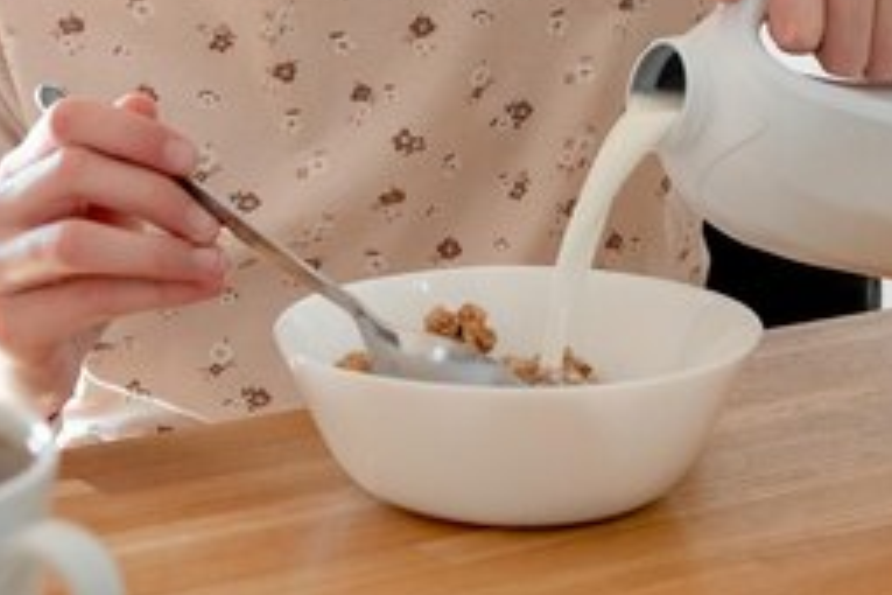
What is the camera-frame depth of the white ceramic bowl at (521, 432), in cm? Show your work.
Edges: (272, 334), (761, 334)
Physical span parallel to the image plane: about 16.1 cm
Span in the image = 761 - 272 = 489 px
Focal length: about 2720 px
Distance from the camera = focal length * physical span / span in the image = 2720 * 16.1 / 489 = 89.6 cm
